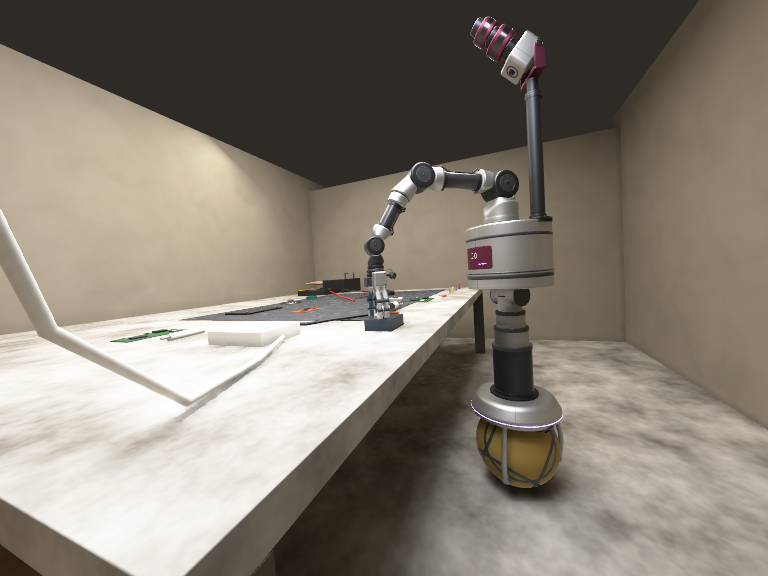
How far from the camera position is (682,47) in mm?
2068

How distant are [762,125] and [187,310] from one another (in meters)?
4.062

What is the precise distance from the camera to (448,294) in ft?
8.241

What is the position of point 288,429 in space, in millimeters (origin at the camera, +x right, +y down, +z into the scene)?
(-139, 207, 421)

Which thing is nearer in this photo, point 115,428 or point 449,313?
point 115,428

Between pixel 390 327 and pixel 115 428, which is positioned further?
pixel 390 327

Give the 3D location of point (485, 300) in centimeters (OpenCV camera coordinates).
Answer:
(135.2, 16.7, 384.1)

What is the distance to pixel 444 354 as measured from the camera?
3.267m

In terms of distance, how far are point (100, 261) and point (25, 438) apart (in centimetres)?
252.6

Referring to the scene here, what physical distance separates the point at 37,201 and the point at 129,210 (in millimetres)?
532

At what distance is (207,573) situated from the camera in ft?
0.770

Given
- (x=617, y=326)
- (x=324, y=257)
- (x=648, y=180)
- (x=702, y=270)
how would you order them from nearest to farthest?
(x=702, y=270)
(x=648, y=180)
(x=617, y=326)
(x=324, y=257)

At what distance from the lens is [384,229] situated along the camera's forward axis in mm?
1082

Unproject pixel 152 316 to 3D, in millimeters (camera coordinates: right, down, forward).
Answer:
(-1847, 227, 2301)

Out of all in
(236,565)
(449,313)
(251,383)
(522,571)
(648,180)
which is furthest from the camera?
(648,180)

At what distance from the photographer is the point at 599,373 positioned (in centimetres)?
242.8

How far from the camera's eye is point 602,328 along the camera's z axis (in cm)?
336.6

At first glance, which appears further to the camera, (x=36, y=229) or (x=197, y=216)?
(x=197, y=216)

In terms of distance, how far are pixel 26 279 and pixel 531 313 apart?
4.036 metres

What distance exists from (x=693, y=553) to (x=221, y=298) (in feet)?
12.181

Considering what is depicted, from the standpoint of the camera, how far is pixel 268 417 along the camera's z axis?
46.2 cm

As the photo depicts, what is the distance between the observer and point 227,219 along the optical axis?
10.979ft

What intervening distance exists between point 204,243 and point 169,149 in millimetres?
925
